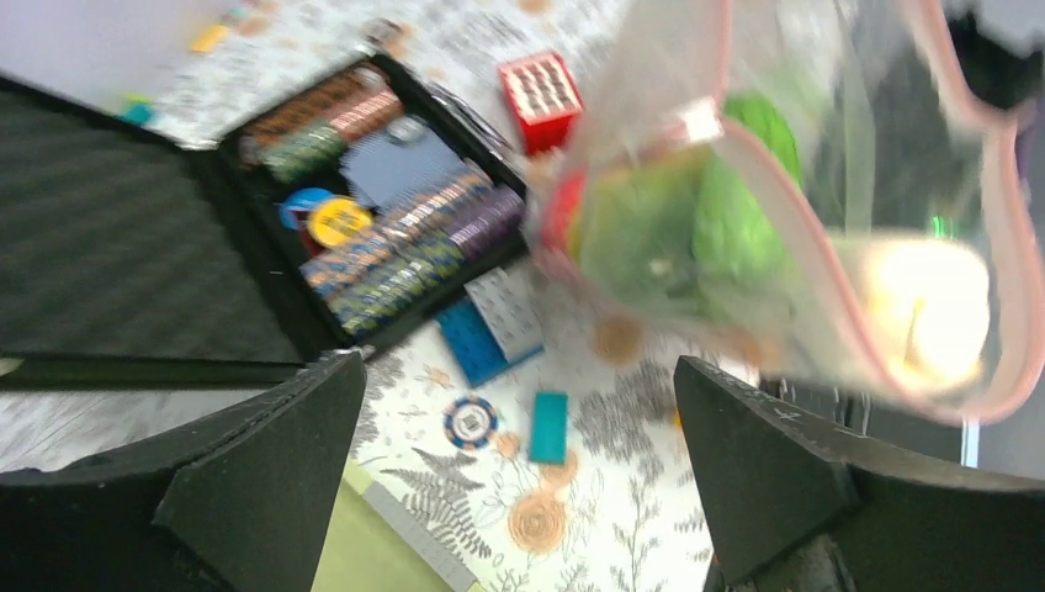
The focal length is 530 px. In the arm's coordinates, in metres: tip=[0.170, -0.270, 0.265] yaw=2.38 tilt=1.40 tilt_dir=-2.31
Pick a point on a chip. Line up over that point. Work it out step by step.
Chip: pixel (470, 426)
Going straight down, the gripper lands at: (555, 510)
Error right in the image ≈ -0.063 m
Error up in the image ≈ 0.060 m
Image right, in the arm's axes = (cos(yaw), sin(yaw)) = (cos(2.38), sin(2.38)) = (-0.724, 0.690)
Image up, in the arm's axes = (-sin(yaw), cos(yaw)) = (-0.690, -0.724)
Move = error right × image right + error up × image up = -0.063 × (-0.724, 0.690) + 0.060 × (-0.690, -0.724) = (0.004, -0.087) m
New position = tip + move = (0.170, -0.270) + (0.004, -0.087) = (0.174, -0.357) m
Length of the move = √(0.004² + (-0.087)²) = 0.087 m
Lined up to begin with (within 0.02 m)? 0.087 ≥ 0.02, so no
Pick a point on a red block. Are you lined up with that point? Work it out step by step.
Red block: pixel (542, 93)
Going straight down, the gripper lands at: (555, 510)
Error right in the image ≈ -0.001 m
Error up in the image ≈ 0.373 m
Image right, in the arm's axes = (cos(yaw), sin(yaw)) = (cos(2.38), sin(2.38)) = (-0.724, 0.690)
Image up, in the arm's axes = (-sin(yaw), cos(yaw)) = (-0.690, -0.724)
Move = error right × image right + error up × image up = -0.001 × (-0.724, 0.690) + 0.373 × (-0.690, -0.724) = (-0.257, -0.271) m
New position = tip + move = (0.170, -0.270) + (-0.257, -0.271) = (-0.087, -0.541) m
Length of the move = √((-0.257)² + (-0.271)²) = 0.373 m
Lined up (within 0.02 m)? 0.373 ≥ 0.02, so no
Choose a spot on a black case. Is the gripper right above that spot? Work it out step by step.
Black case: pixel (158, 295)
Going straight down, the gripper lands at: (555, 510)
Error right in the image ≈ -0.250 m
Error up in the image ≈ 0.116 m
Image right, in the arm's axes = (cos(yaw), sin(yaw)) = (cos(2.38), sin(2.38)) = (-0.724, 0.690)
Image up, in the arm's axes = (-sin(yaw), cos(yaw)) = (-0.690, -0.724)
Move = error right × image right + error up × image up = -0.250 × (-0.724, 0.690) + 0.116 × (-0.690, -0.724) = (0.101, -0.256) m
New position = tip + move = (0.170, -0.270) + (0.101, -0.256) = (0.271, -0.526) m
Length of the move = √(0.101² + (-0.256)²) = 0.275 m
Lined up (within 0.02 m)? 0.275 ≥ 0.02, so no
